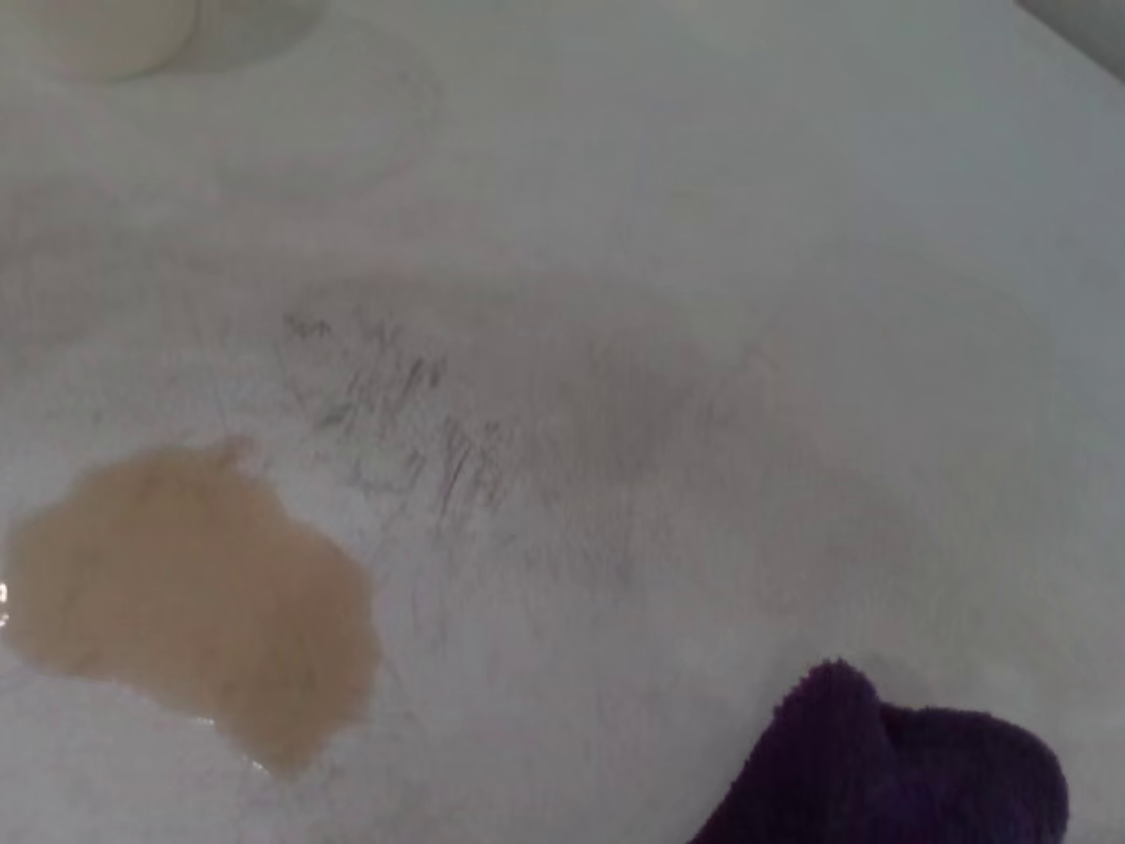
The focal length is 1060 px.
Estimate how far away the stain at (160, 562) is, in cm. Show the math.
Physical size ≈ 7.5 cm
Endpoints: (40, 508), (379, 661)
Apparent size = √((379 - 40)² + (661 - 508)²) = 372 px
Distance = focal length × physical size / apparent size = 1060 × 7.5 / 372 = 21.4 cm
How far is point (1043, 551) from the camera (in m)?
0.236
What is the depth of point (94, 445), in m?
0.221
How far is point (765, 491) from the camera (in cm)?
23.5
